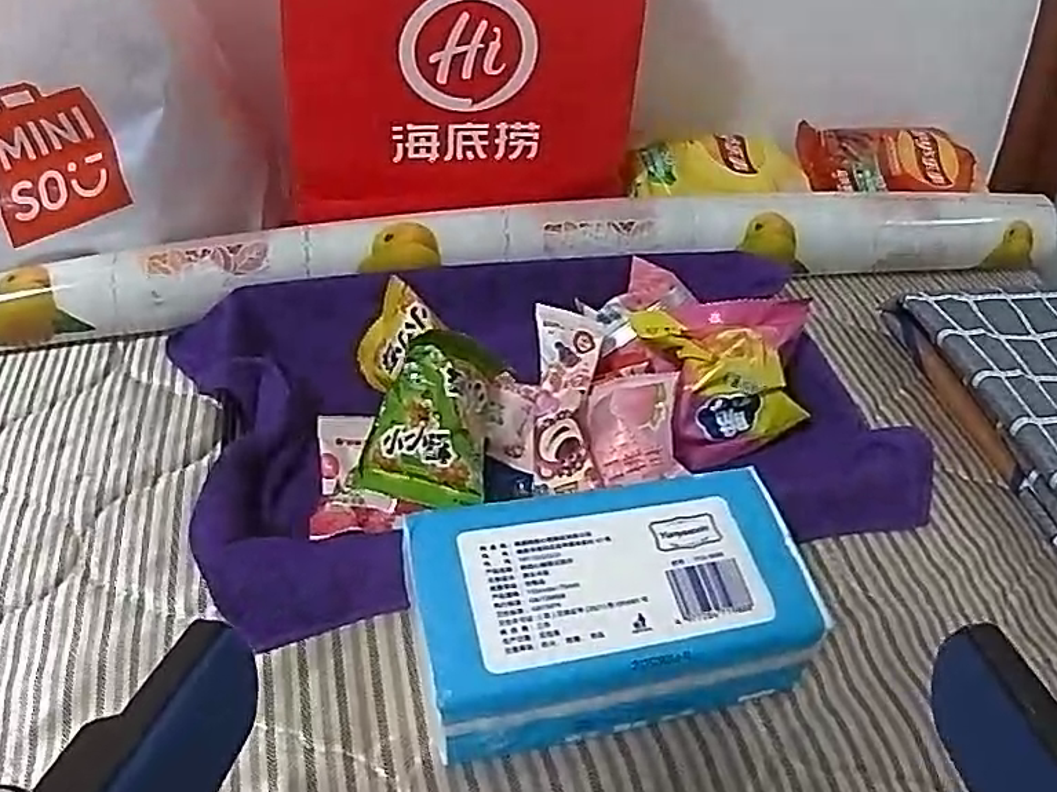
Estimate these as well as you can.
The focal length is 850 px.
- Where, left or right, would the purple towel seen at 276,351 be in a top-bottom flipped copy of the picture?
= left
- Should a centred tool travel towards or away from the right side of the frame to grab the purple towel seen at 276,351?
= away from
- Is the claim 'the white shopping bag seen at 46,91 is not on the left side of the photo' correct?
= no
